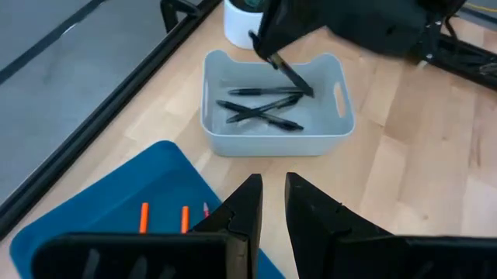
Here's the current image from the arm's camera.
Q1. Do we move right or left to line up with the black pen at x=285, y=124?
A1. Right

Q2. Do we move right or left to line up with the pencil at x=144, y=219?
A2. Left

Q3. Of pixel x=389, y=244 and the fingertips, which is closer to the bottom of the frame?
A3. Pixel x=389, y=244

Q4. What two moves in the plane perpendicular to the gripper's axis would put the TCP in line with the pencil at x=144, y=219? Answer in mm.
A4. 148 millimetres to the left / 149 millimetres down

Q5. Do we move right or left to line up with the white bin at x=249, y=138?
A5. Left

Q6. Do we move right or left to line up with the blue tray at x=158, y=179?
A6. Left

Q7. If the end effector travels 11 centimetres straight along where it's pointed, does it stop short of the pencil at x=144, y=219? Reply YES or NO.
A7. YES

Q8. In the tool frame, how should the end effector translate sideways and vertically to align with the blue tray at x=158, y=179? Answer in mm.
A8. 140 millimetres to the left / 114 millimetres down

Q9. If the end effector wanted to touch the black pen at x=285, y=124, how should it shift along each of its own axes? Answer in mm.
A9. 44 millimetres to the right / 55 millimetres down / 287 millimetres forward

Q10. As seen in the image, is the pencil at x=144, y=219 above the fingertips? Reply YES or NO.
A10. NO

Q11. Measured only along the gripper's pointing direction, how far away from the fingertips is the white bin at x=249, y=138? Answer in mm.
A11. Around 198 millimetres

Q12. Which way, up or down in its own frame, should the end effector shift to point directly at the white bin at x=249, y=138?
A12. Down

